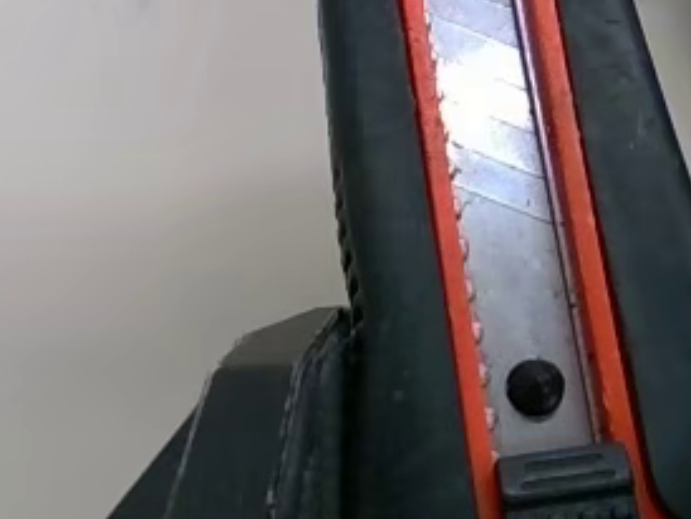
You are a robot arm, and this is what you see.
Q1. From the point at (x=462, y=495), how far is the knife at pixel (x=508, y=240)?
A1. ~2.7 centimeters

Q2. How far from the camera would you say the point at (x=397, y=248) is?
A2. I'd say 9.3 centimeters.

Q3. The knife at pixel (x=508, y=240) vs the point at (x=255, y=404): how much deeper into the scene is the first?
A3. 2.2 centimeters farther.

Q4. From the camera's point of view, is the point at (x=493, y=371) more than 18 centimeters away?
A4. no

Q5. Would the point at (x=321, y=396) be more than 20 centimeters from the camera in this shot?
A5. no

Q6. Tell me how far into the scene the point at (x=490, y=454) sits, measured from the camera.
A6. The point at (x=490, y=454) sits about 8.1 centimeters away.

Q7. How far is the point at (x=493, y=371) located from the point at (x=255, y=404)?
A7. Just about 2.3 centimeters.

